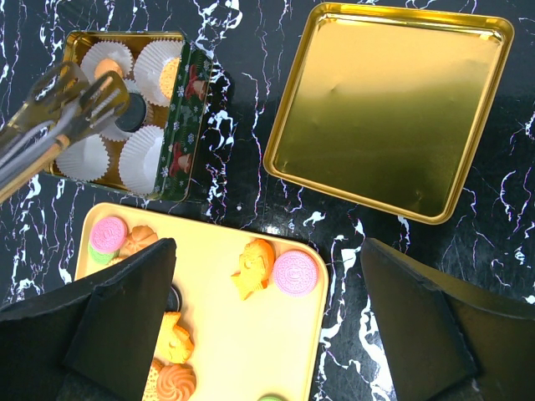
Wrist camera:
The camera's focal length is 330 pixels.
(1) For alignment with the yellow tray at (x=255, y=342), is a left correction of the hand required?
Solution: yes
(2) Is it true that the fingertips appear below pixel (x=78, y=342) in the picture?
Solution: no
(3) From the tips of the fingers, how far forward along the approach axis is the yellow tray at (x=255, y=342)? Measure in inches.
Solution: 0.9 in
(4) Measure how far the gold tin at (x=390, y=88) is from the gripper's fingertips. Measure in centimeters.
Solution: 22.3 cm
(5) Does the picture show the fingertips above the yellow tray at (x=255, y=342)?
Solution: yes
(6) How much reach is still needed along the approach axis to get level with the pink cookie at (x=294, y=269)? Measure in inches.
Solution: 2.8 in
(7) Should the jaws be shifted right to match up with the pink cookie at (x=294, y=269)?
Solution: yes
